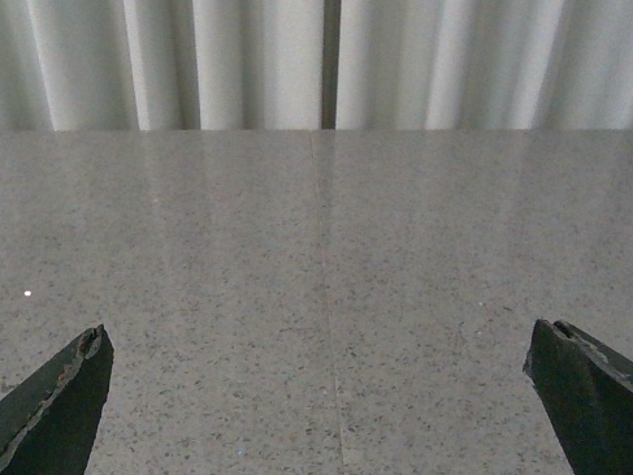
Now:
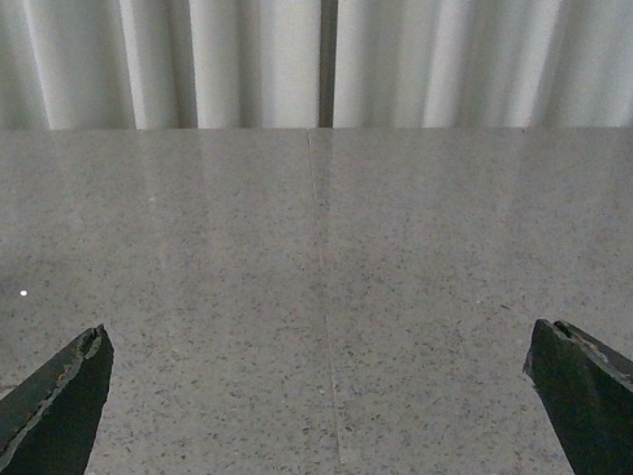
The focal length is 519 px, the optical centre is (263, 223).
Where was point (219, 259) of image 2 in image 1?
[222, 260]
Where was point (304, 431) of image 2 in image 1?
[307, 432]
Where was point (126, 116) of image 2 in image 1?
[130, 117]
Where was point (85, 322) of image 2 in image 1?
[88, 322]
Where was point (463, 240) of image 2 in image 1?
[465, 241]
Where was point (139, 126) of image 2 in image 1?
[142, 128]
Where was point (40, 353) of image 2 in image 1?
[45, 353]
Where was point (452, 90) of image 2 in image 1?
[455, 92]
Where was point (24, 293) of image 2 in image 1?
[28, 293]
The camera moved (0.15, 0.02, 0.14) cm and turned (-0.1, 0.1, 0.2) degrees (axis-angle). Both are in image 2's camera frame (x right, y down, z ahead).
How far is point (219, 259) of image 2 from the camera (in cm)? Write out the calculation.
Same point in image 1: (222, 260)
Lens distortion: small
Without the rotation = (222, 260) rotated by (0.1, -0.1, -0.2) degrees = (221, 259)
Disparity in x = 221 − 219 = 2 px, too small to triangulate
Depth by eye ≈ 41.3 cm
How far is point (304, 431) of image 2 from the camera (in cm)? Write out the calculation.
Same point in image 1: (307, 432)
Lens distortion: small
Without the rotation = (307, 432) rotated by (0.1, -0.1, -0.2) degrees = (307, 431)
Disparity in x = 307 − 304 = 3 px, too small to triangulate
Depth by eye ≈ 27.4 cm
